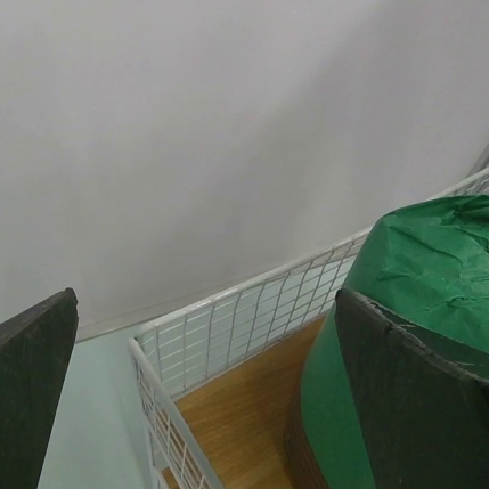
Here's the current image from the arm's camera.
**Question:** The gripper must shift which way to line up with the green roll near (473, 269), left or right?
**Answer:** right

